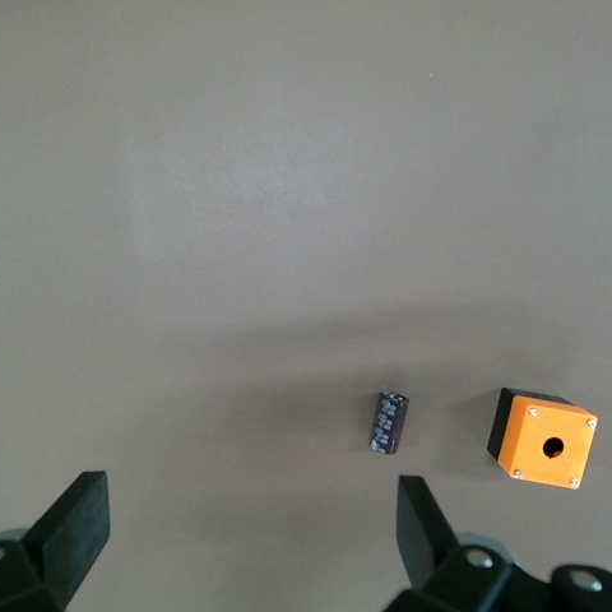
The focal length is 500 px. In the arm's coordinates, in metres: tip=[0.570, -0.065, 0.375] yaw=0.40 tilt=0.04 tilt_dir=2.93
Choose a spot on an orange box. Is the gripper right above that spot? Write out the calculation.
Orange box: pixel (545, 441)
Where the gripper would land: (286, 329)
Gap right in the picture ~ 0.265 m
Gap up in the picture ~ -0.112 m
Picture right, in the arm's axes = (cos(yaw), sin(yaw)) = (cos(0.40), sin(0.40)) = (0.921, 0.389)
Picture up, in the arm's axes = (-sin(yaw), cos(yaw)) = (-0.389, 0.921)
Move = gap right * picture right + gap up * picture up = 0.265 * (0.921, 0.389) + (-0.112) * (-0.389, 0.921) = (0.288, 0.000) m
New position = tip + move = (0.570, -0.065) + (0.288, 0.000) = (0.858, -0.065) m
Distance to move = sqrt(0.288**2 + 0.000**2) = 0.288 m
Lined up (within 0.02 m)? 0.288 >= 0.02, so no
